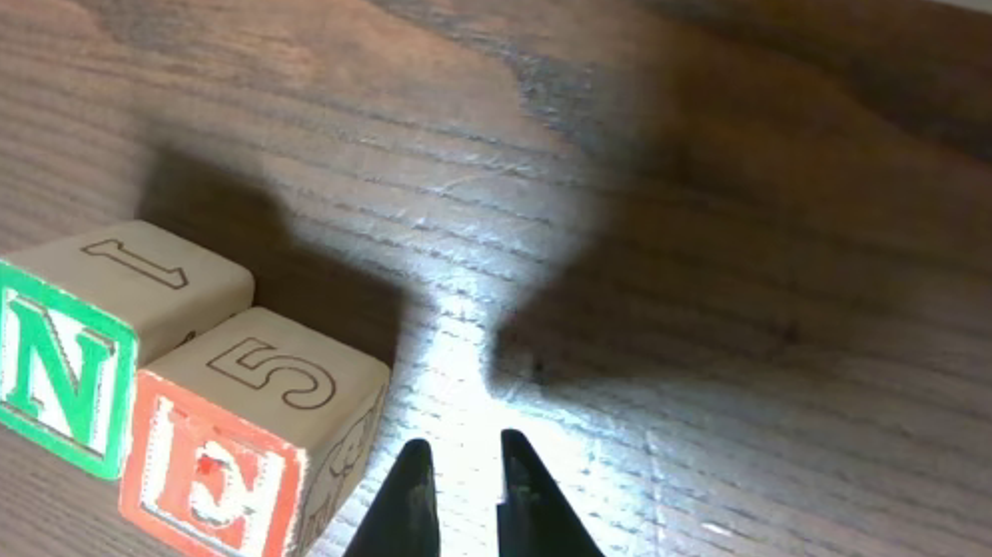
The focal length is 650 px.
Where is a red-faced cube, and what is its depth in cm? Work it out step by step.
Pixel: (260, 398)
Edges: (178, 547), (306, 328)
Size in the image = √((306 − 178)² + (547 − 328)²) = 254 px
Real size ≈ 4.0 cm
Distance from the camera = focal length × real size / size in the image = 650 × 4.0 / 254 = 10.2 cm
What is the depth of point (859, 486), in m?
0.096
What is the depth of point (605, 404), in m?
0.105
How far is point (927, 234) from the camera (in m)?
0.085
